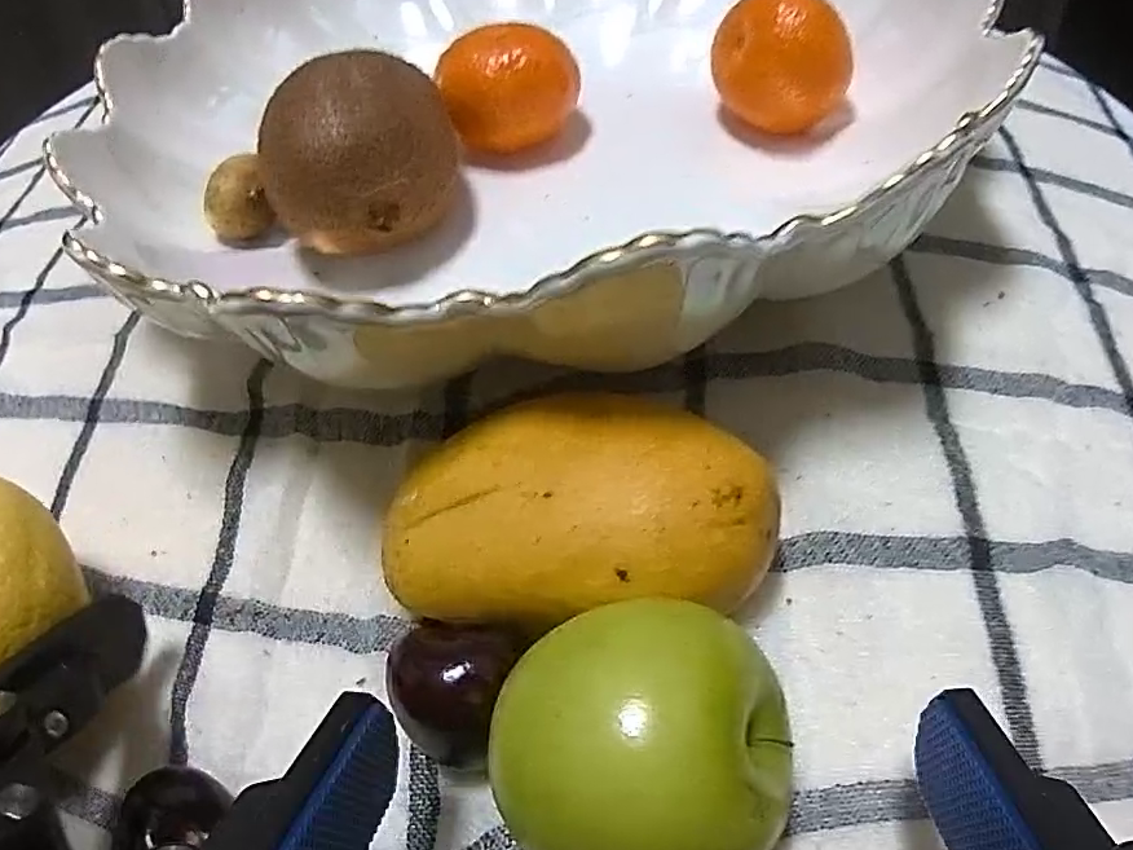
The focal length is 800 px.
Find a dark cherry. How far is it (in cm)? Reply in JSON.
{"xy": [445, 675], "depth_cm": 13.3}
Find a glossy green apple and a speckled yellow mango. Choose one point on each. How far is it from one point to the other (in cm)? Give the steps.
Glossy green apple: at (639, 763), depth ≈ 10.4 cm
Speckled yellow mango: at (560, 506), depth ≈ 13.7 cm
Gap across the image ≈ 3.7 cm
Depth gap = 13.7 - 10.4 = 3.3 cm
Straight-line distance = sqrt(gap across the image^2 + depth gap^2) = sqrt(3.7^2 + 3.3^2) = 5.0 cm
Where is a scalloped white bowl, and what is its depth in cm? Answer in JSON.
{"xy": [617, 249], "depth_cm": 11.7}
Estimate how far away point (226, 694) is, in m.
0.149
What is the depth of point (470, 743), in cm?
13.4
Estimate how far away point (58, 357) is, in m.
0.205
